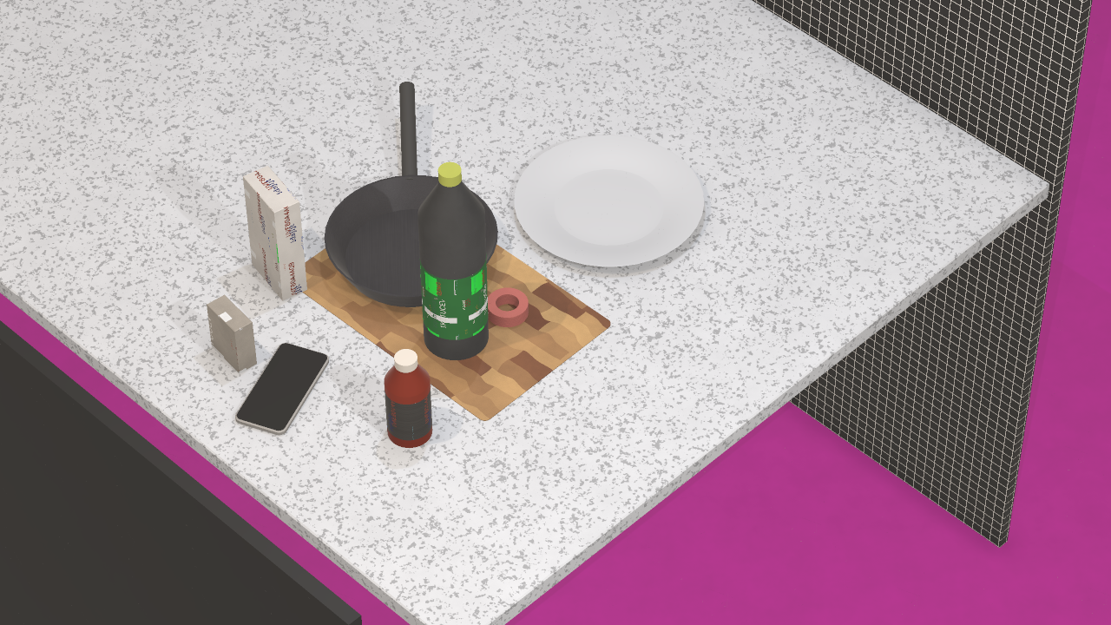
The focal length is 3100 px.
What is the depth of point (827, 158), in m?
4.450
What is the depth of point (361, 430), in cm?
409.0
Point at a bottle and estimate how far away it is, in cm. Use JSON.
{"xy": [408, 401], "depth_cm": 400.3}
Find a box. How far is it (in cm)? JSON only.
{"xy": [232, 333], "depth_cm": 411.2}
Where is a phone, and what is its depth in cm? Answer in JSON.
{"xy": [282, 389], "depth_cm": 413.0}
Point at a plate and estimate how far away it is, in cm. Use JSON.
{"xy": [608, 200], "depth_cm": 438.5}
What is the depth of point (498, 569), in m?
3.925
